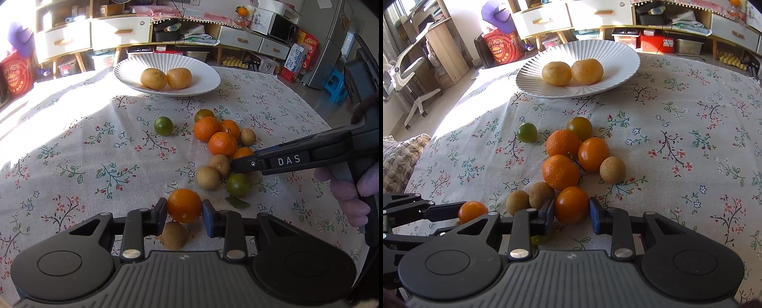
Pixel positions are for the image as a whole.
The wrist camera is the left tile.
[INFO] larger camera distance the orange fruit located at <184, 205> or the white plate located at <201, 78>: white plate
[INFO] larger camera distance the brown fruit located at <173, 235> or the spot at <306, 41>: spot at <306, 41>
[INFO] front-most of the spot at <162, 181>, the spot at <203, 25>: spot at <162, 181>
[INFO] estimated depth of the spot at <55, 160> (cm): 18.1
[INFO] the spot at <207, 86> distance from viewpoint (cm): 29.9
[INFO] estimated depth of the spot at <111, 139> (cm): 22.3
